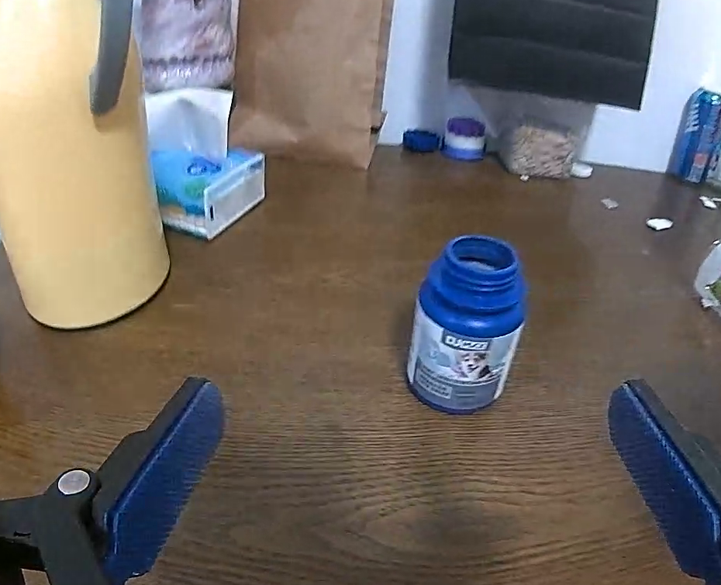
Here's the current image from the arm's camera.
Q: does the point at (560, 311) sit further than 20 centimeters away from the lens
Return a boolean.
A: True
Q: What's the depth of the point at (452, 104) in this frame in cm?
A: Approx. 64.2 centimeters.
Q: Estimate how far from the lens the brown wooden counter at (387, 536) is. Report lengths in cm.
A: Approx. 21.9 centimeters.
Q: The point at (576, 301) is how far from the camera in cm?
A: Approx. 38.2 centimeters.
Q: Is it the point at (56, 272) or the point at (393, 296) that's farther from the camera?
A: The point at (393, 296).
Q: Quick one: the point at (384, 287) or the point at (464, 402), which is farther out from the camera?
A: The point at (384, 287).
